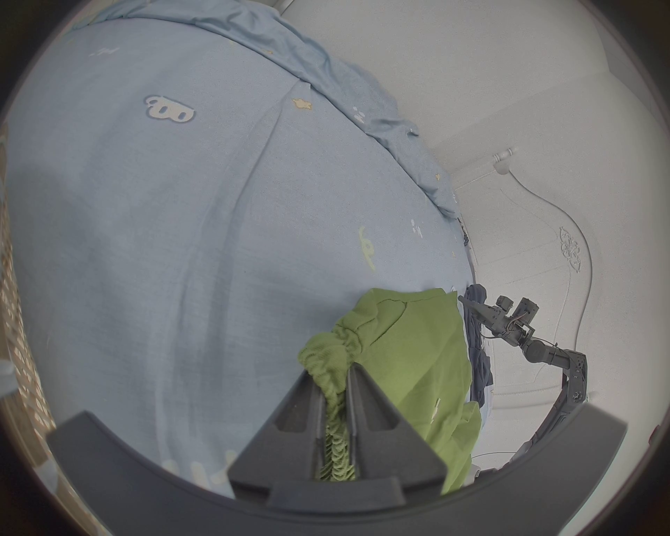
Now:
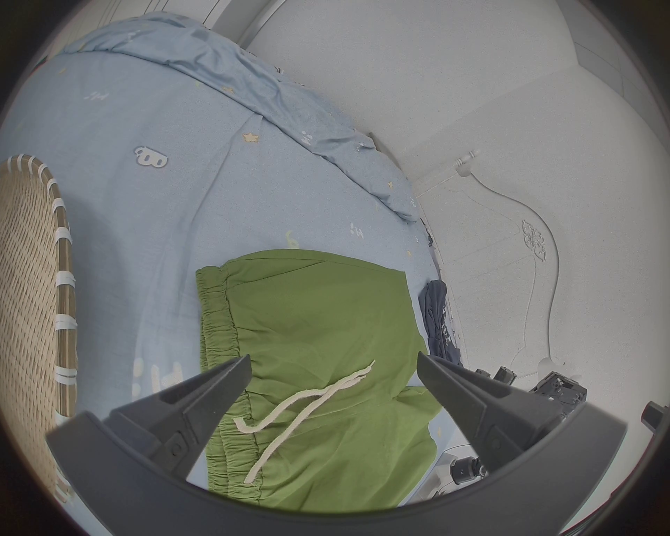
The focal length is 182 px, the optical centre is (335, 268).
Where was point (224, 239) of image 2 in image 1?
[287, 239]
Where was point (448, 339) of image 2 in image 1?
[482, 347]
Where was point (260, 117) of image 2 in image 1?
[307, 85]
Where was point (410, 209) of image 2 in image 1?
[453, 205]
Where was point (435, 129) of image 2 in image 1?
[470, 122]
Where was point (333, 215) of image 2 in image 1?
[396, 209]
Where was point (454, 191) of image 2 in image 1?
[491, 188]
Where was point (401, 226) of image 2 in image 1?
[444, 223]
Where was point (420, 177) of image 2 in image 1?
[454, 171]
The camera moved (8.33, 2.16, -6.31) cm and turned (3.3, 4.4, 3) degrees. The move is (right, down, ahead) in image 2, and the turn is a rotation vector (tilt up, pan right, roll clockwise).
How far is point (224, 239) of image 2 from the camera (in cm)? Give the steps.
Same point in image 1: (287, 239)
Lens distortion: too large to triangulate
Depth by eye: about 19.4 cm
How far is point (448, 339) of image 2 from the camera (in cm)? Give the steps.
Same point in image 1: (482, 347)
Lens distortion: too large to triangulate
Depth by eye: about 65.9 cm
